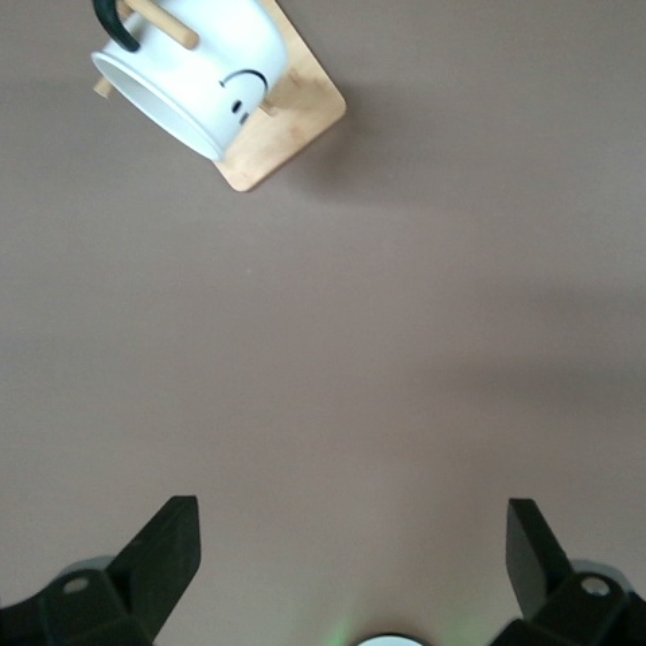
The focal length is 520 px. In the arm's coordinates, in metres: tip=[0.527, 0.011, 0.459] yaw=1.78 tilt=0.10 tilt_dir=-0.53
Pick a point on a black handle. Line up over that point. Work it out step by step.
Black handle: at (123, 34)
Going straight down, the gripper lands at: (404, 317)
Gap right in the picture ≈ -0.144 m
Gap up in the picture ≈ 0.206 m
Picture right, in the arm's axes = (cos(yaw), sin(yaw)) = (cos(1.78), sin(1.78)) = (-0.208, 0.978)
Picture up, in the arm's axes = (-sin(yaw), cos(yaw)) = (-0.978, -0.208)
Move = gap right × picture right + gap up × picture up = -0.144 × (-0.208, 0.978) + 0.206 × (-0.978, -0.208) = (-0.172, -0.184) m
Goal = tip + move = (0.527, 0.011) + (-0.172, -0.184) = (0.355, -0.173) m
Length of the move = √((-0.172)² + (-0.184)²) = 0.252 m
Lined up before moving (within 0.02 m)? 0.252 ≥ 0.02, so no
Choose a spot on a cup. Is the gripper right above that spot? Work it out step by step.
Cup: at (201, 93)
Going straight down, the gripper lands at: (404, 317)
Gap right in the picture ≈ -0.110 m
Gap up in the picture ≈ 0.180 m
Picture right, in the arm's axes = (cos(yaw), sin(yaw)) = (cos(1.78), sin(1.78)) = (-0.208, 0.978)
Picture up, in the arm's axes = (-sin(yaw), cos(yaw)) = (-0.978, -0.208)
Move = gap right × picture right + gap up × picture up = -0.110 × (-0.208, 0.978) + 0.180 × (-0.978, -0.208) = (-0.153, -0.145) m
Goal = tip + move = (0.527, 0.011) + (-0.153, -0.145) = (0.374, -0.134) m
Length of the move = √((-0.153)² + (-0.145)²) = 0.211 m
Lined up (within 0.02 m)? 0.211 ≥ 0.02, so no
